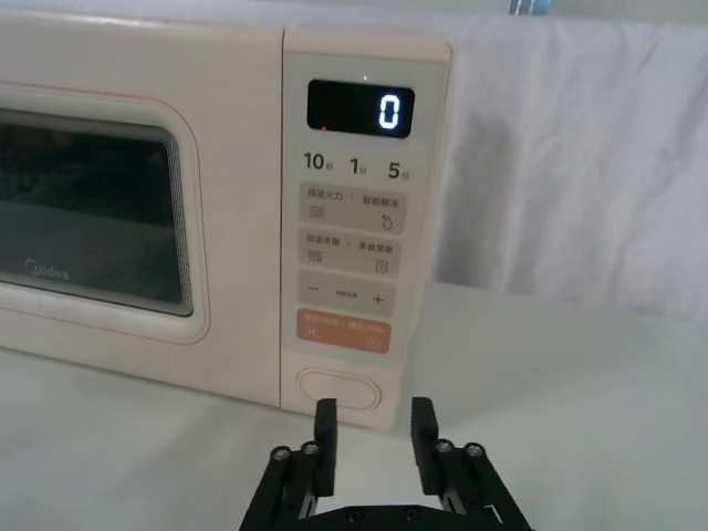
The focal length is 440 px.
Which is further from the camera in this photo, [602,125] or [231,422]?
[602,125]

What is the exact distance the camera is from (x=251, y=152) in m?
0.24

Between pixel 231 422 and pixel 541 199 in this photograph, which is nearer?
pixel 231 422

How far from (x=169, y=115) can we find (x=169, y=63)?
0.03 metres

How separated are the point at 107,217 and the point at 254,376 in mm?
143

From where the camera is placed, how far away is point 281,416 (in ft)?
1.05

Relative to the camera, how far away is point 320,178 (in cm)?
23.3

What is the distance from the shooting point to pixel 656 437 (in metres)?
0.33

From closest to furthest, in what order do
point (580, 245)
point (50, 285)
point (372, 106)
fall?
point (372, 106), point (50, 285), point (580, 245)

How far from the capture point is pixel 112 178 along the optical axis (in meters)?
0.27

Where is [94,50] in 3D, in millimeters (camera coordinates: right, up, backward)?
(-137, 116, -229)

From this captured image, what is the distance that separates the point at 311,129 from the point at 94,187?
150 millimetres

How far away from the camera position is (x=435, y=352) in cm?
40.7

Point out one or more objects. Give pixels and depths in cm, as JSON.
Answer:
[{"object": "blank pill-shaped button", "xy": [340, 388], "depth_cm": 29.0}]

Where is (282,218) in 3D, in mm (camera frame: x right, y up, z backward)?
(-40, 28, -247)

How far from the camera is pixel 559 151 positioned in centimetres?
51.8

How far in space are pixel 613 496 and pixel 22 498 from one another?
0.36 metres

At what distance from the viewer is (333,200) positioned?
0.24 meters
